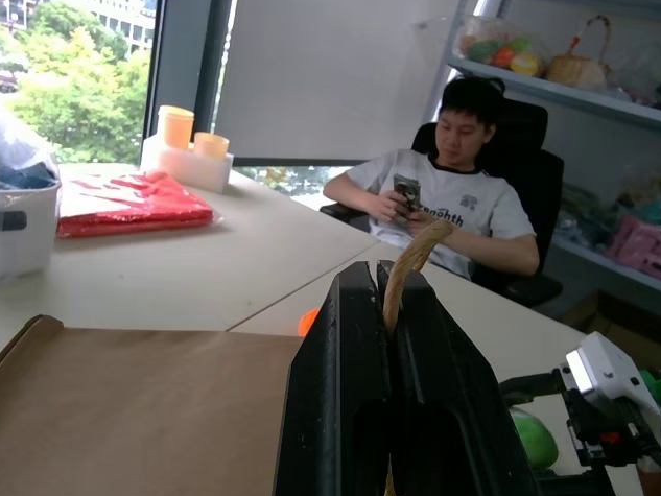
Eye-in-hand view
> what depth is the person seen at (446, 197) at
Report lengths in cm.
Approximately 109.4 centimetres.
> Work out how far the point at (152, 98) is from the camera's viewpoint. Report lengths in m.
Roughly 0.973 metres.
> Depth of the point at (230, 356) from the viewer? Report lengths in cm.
The camera is 35.4 centimetres from the point at (230, 356).
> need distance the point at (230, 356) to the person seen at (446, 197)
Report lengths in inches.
Looks like 34.2 inches.
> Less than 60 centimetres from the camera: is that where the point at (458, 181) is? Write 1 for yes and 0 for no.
0
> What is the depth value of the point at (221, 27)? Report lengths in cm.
Depth: 90.6 centimetres.
